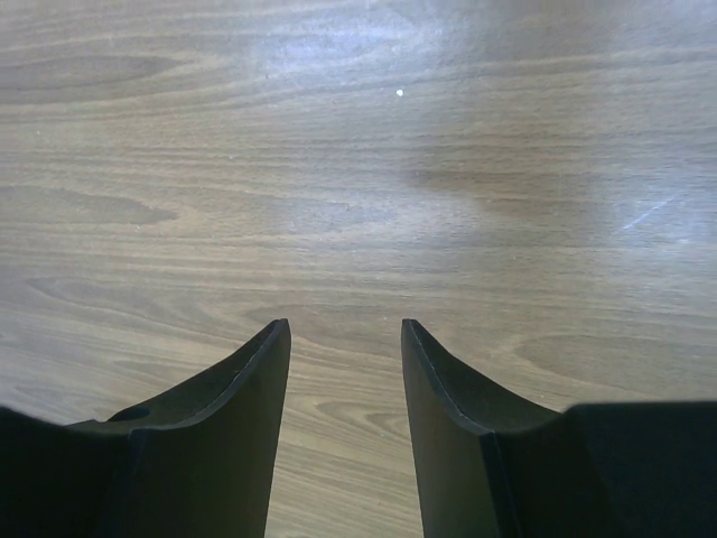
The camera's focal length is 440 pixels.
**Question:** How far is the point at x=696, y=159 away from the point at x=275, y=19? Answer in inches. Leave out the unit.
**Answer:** 6.7

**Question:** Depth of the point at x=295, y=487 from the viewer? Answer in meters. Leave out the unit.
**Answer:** 0.344

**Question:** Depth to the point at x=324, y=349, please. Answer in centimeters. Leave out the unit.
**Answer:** 26.2

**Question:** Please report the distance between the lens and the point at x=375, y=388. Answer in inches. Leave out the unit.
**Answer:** 10.3

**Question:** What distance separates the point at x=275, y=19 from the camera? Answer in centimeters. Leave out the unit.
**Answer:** 18.4

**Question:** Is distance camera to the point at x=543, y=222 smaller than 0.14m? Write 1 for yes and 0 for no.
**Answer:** 0

